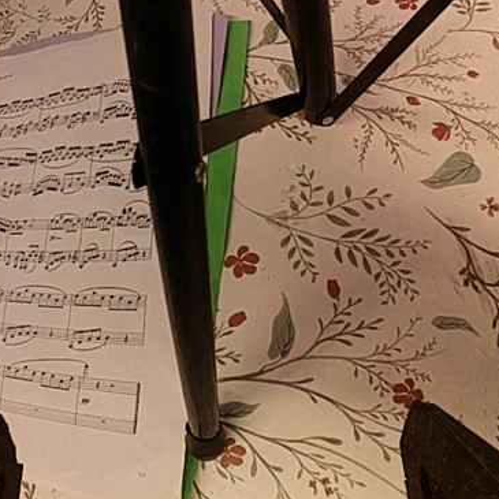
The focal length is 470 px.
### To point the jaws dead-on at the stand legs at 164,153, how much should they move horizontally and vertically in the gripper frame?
left 0.9 centimeters, then up 5.7 centimeters

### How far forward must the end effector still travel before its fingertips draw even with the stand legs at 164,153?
2.6 centimeters

